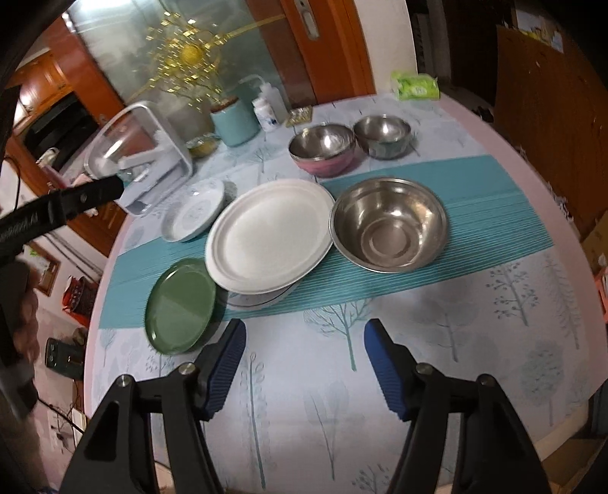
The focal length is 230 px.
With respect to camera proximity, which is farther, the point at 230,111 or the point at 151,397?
the point at 230,111

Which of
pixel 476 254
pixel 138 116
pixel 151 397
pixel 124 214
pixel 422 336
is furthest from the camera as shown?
pixel 124 214

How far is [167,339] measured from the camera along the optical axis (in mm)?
326

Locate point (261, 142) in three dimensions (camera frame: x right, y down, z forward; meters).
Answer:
(-0.115, -0.318, 0.556)

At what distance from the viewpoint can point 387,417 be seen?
197mm

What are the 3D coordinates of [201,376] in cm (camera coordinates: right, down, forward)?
(-4.0, 4.5, 7.6)

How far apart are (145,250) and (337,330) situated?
497 mm

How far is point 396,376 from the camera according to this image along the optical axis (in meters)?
0.076

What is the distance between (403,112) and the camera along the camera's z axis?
467 mm

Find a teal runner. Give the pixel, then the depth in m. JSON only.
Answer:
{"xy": [475, 212], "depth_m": 0.281}

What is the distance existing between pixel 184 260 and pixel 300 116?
1.627 feet

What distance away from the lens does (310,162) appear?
0.351m

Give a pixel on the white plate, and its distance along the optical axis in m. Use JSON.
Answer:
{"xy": [270, 239], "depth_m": 0.368}

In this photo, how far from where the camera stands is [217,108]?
501mm

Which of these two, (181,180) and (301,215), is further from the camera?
(181,180)

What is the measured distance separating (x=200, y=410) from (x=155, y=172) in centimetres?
63.4

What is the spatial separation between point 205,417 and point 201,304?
0.302m

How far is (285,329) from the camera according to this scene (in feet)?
0.936

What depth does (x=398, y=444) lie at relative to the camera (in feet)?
0.578
